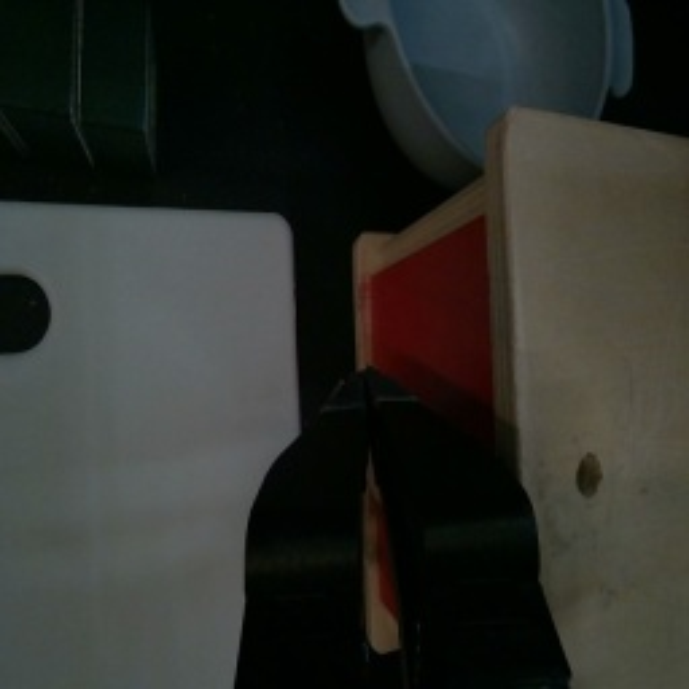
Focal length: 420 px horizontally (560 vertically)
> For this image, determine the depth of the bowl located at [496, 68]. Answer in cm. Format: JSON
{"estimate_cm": 23.8}
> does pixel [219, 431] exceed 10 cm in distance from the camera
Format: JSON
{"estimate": true}
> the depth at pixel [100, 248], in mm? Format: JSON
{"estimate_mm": 176}
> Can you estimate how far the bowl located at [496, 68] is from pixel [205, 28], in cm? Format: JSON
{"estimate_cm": 15.8}
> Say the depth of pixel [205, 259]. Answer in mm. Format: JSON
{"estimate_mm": 190}
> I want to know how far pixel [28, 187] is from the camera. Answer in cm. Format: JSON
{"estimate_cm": 16.8}
